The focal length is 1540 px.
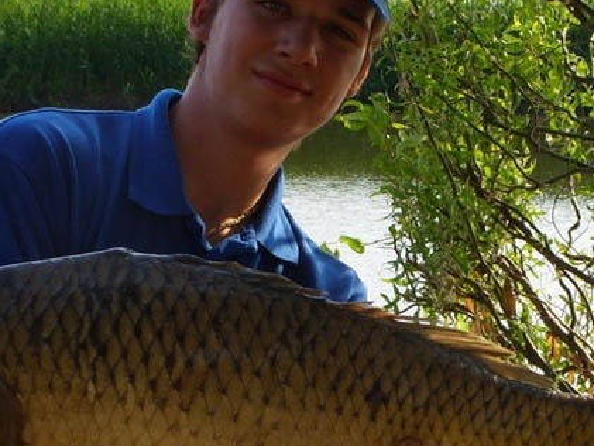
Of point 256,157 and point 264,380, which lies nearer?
point 264,380

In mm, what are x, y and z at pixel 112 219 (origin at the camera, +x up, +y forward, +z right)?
(4, 1893, -226)

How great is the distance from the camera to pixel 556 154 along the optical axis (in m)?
2.98

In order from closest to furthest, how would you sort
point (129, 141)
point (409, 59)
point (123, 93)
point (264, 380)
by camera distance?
point (264, 380), point (129, 141), point (409, 59), point (123, 93)

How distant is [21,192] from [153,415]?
376 millimetres

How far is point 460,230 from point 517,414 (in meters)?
1.43

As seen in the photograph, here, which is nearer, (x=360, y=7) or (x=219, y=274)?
(x=219, y=274)

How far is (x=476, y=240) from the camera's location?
3085 mm

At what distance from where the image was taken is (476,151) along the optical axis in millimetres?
3116

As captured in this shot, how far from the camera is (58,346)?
61.7 inches

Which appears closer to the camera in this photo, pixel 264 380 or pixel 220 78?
pixel 264 380

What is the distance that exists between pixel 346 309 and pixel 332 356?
0.07 meters

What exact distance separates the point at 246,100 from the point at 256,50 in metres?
0.07

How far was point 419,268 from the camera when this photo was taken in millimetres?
3197

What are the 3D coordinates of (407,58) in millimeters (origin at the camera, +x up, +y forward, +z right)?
(329, 3104, 221)

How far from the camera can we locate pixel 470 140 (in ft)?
10.1

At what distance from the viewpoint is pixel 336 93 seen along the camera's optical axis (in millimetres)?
2063

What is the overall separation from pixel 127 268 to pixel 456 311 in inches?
64.8

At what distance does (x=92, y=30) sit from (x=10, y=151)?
26.7 m

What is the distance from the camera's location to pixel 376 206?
1162cm

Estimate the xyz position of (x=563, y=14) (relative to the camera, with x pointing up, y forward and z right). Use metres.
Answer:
(0.42, 3.11, 0.54)

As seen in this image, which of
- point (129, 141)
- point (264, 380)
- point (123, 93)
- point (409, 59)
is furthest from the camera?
point (123, 93)

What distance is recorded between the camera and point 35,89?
94.2ft
